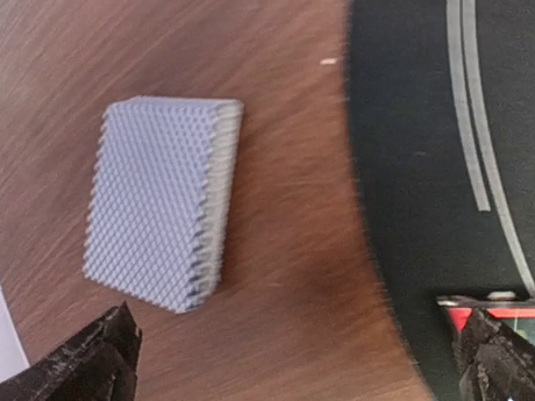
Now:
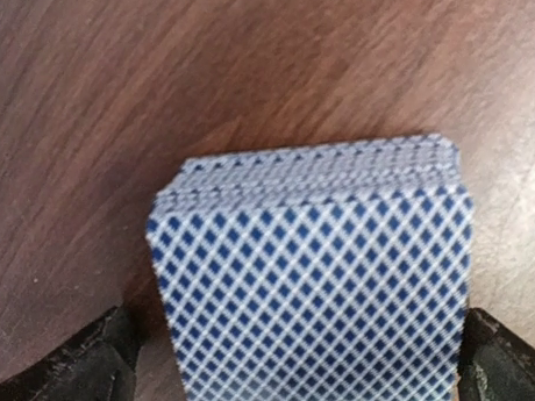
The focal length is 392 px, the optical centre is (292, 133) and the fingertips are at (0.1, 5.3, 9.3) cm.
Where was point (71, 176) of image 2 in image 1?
[101, 91]
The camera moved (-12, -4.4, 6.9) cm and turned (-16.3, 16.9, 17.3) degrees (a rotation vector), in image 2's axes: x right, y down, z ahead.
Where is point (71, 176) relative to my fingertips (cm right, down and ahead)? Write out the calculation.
Same point in image 1: (101, 91)
Lens distortion: too large to triangulate
Estimated depth ≈ 8.9 cm
Right of the camera ≈ -5.6 cm
Down from the camera ≈ 1.1 cm
Offset = (right, down, depth) − fingertips = (-5.6, 1.1, 8.9) − (0.1, 5.3, 9.3) = (-5.7, -4.2, -0.4) cm
Between the fingers? no
